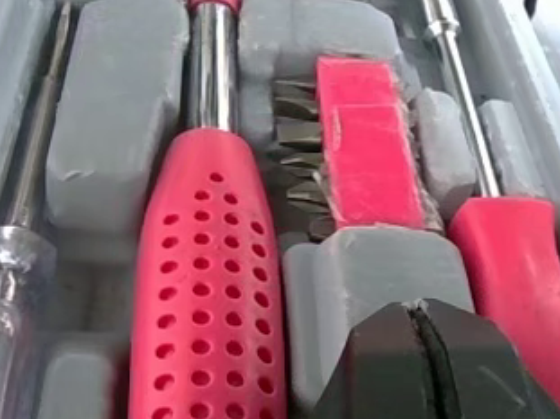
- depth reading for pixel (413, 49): 6.4 in
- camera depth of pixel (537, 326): 4.1 in
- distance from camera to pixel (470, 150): 5.4 in
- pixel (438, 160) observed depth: 5.1 in
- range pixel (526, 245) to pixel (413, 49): 2.6 in
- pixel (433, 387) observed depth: 2.9 in
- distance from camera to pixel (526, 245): 4.5 in
